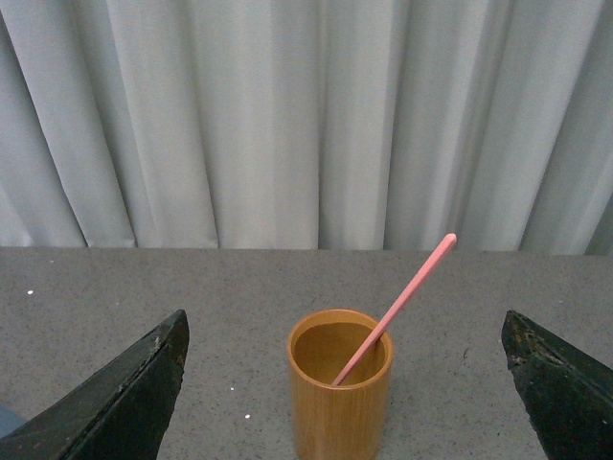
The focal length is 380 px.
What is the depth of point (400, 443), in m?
0.357
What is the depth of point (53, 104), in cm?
50.6
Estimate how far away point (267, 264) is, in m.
0.605
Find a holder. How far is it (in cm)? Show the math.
Location: (337, 408)
Edges: (290, 384), (387, 384)
Span in the image = 387 - 290 = 97 px
Physical span ~ 7.3 cm
Distance = focal length * physical span / span in the image = 380 * 7.3 / 97 = 28.6 cm
